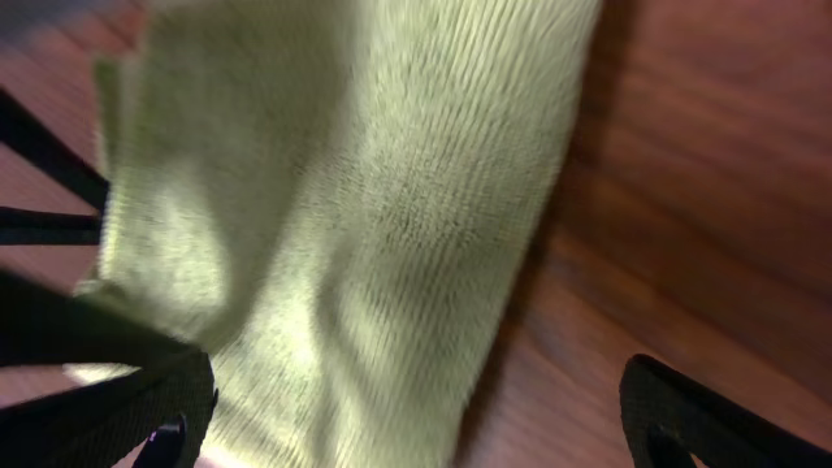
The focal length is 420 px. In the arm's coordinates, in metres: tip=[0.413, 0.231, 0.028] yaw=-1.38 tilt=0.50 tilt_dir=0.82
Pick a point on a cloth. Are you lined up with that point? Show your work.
Cloth: at (336, 130)
Spot straight below the gripper: (439, 352)
Gap right in the image ≈ -0.033 m
Gap up in the image ≈ 0.064 m
Image right, in the arm's axes = (cos(yaw), sin(yaw)) = (cos(-1.38), sin(-1.38)) = (0.190, -0.982)
Image up, in the arm's axes = (-sin(yaw), cos(yaw)) = (0.982, 0.190)
Move = gap right × image right + gap up × image up = -0.033 × (0.190, -0.982) + 0.064 × (0.982, 0.190) = (0.057, 0.045) m
Goal = tip + move = (0.413, 0.231) + (0.057, 0.045) = (0.470, 0.276) m
Length of the move = √(0.057² + 0.045²) = 0.073 m
Lined up (within 0.02 m)? 0.073 ≥ 0.02, so no
